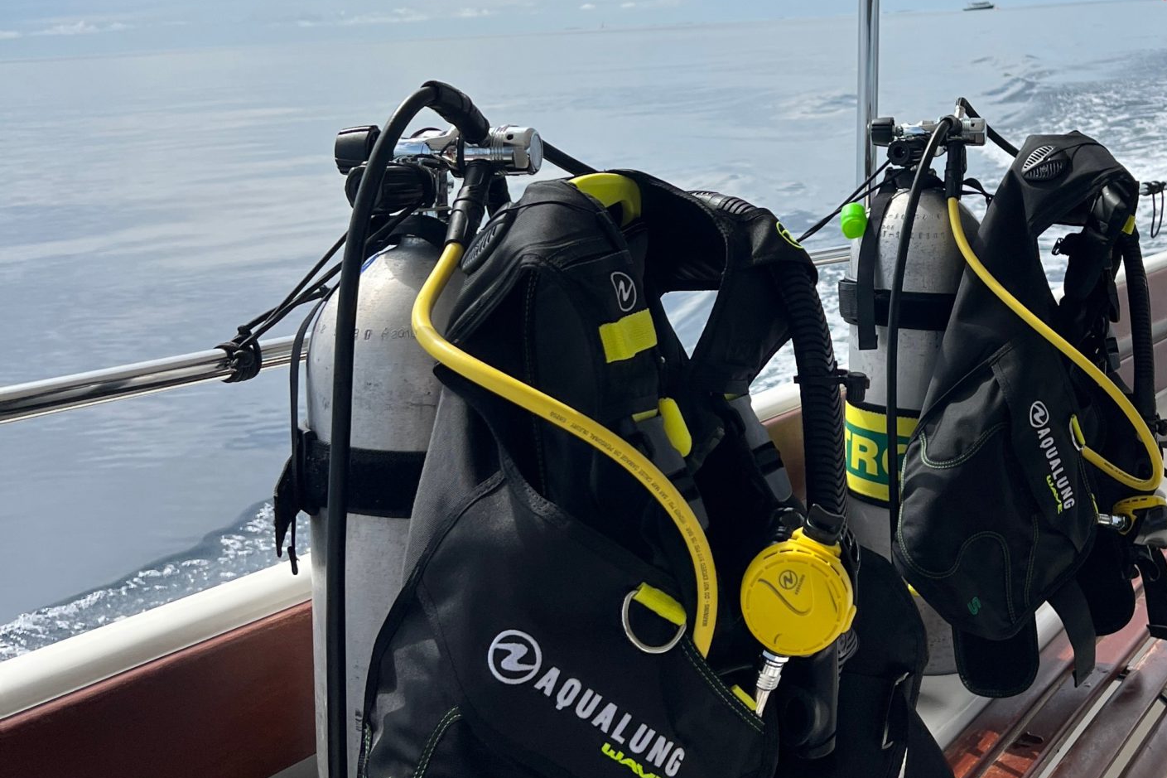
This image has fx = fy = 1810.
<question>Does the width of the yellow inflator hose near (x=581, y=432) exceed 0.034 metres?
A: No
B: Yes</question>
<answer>A</answer>
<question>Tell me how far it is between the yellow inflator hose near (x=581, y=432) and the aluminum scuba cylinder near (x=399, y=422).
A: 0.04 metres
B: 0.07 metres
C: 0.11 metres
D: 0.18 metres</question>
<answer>D</answer>
